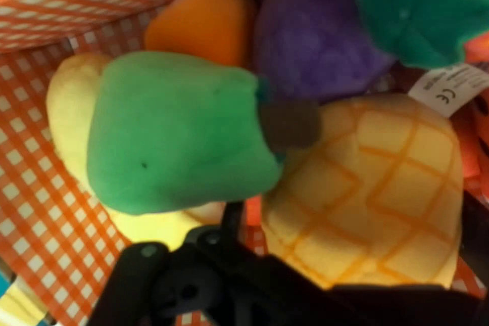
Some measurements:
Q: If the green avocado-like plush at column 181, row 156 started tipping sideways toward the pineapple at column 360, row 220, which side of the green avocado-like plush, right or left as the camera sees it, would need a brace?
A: right
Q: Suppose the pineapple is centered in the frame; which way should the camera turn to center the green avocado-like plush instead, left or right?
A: left
